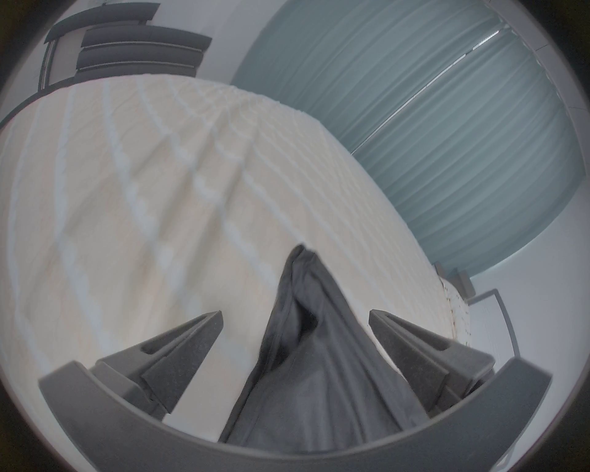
Who's farther from the camera here, point (x=320, y=108) or point (x=257, y=156)? -> point (x=320, y=108)
Which would the camera see as farther away: point (x=163, y=268) or point (x=241, y=296)? -> point (x=241, y=296)
Point (x=269, y=373): more than 40 mm from the lens or not? Yes or no? -> yes
Let me know the depth of point (x=409, y=236). -> 821 mm
